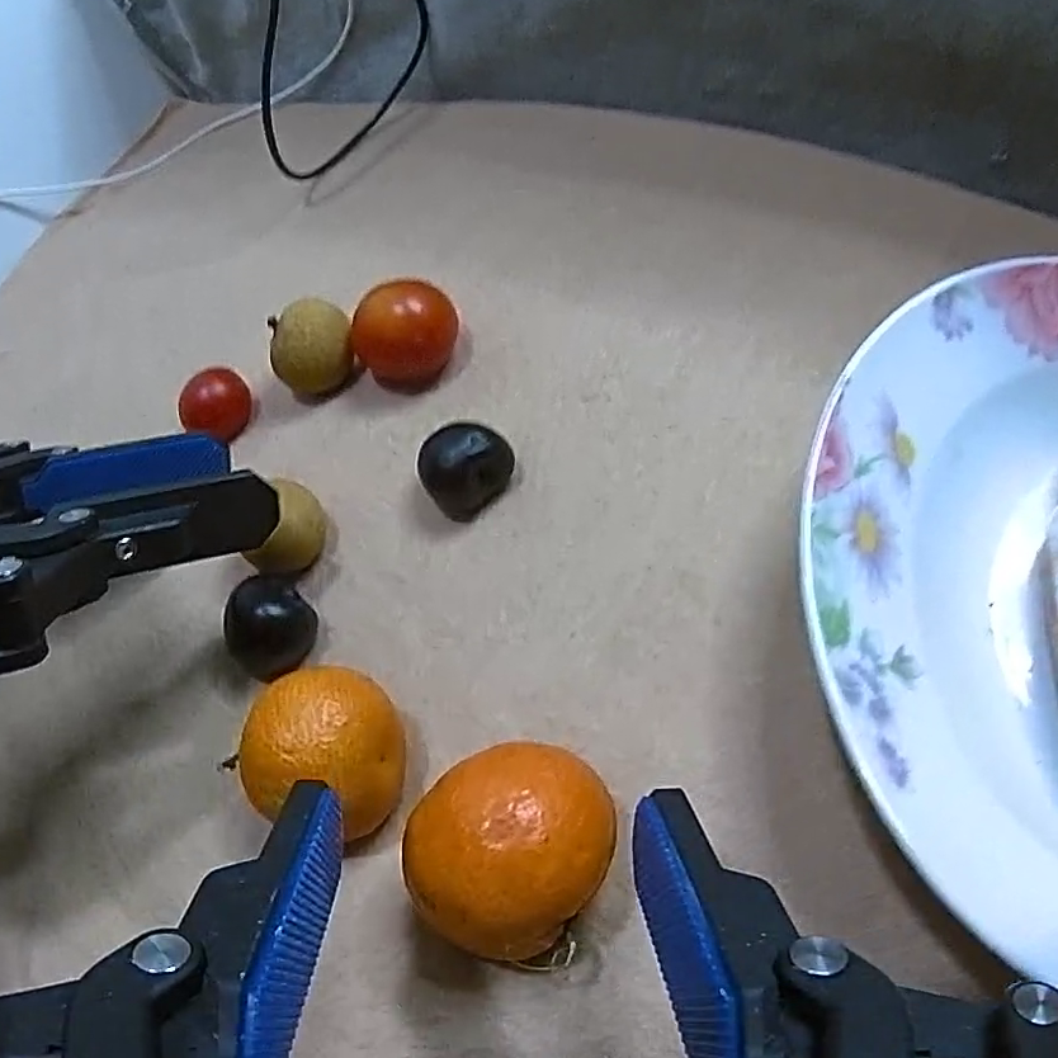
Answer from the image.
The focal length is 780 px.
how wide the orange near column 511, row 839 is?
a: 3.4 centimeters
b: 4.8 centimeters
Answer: a
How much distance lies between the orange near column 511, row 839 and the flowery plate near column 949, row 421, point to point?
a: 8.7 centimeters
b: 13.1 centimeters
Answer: b
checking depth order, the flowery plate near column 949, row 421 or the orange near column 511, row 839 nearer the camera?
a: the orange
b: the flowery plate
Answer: a
